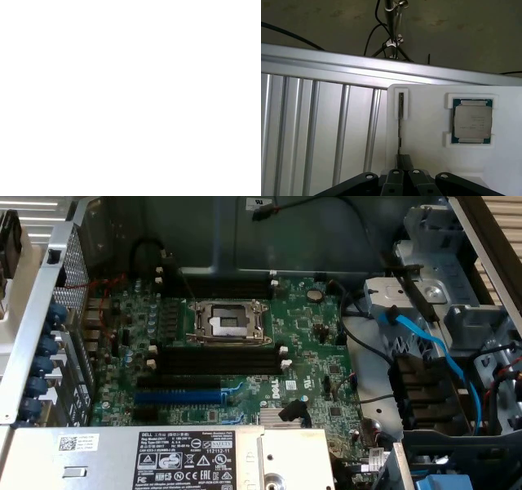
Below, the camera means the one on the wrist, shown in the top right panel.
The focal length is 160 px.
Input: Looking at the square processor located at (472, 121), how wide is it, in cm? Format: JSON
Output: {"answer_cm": 4.4}
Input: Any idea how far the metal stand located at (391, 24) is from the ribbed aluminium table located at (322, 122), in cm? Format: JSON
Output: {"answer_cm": 36.3}
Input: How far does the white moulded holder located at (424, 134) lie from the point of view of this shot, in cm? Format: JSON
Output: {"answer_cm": 19.7}
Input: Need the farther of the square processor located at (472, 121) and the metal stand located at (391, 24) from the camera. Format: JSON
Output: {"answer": "metal stand"}
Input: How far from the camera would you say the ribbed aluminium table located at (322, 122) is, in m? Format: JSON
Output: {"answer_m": 0.208}
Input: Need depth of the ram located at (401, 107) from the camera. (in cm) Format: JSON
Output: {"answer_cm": 17.7}
